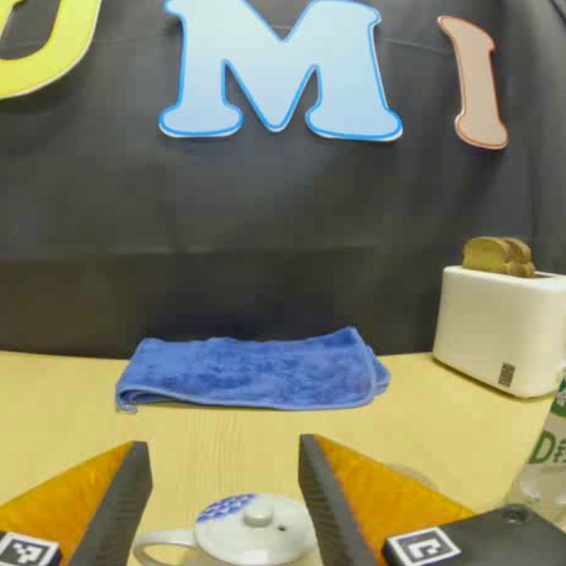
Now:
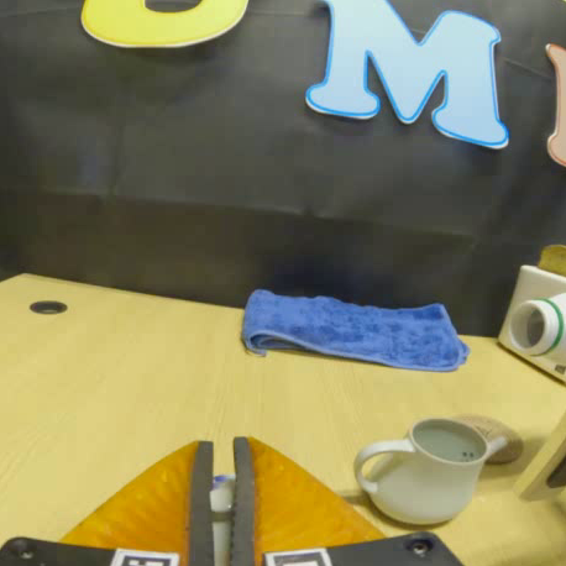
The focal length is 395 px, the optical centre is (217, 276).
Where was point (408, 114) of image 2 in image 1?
[276, 121]
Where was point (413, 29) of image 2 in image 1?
[276, 26]
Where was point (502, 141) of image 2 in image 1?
[395, 131]
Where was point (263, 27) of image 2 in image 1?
[117, 55]
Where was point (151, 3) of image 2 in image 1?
[2, 51]
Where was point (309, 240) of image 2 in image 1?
[186, 277]
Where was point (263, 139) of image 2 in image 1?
[121, 176]
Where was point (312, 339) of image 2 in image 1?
[187, 390]
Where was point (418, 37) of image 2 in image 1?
[282, 35]
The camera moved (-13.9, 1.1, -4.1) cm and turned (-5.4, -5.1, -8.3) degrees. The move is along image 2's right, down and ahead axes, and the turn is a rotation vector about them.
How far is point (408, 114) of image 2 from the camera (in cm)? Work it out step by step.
In image 1: (276, 121)
Lens distortion: too large to triangulate
Estimated depth ≈ 55.8 cm
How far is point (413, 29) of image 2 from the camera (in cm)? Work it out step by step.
In image 1: (276, 26)
Lens distortion: too large to triangulate
Estimated depth ≈ 52.1 cm
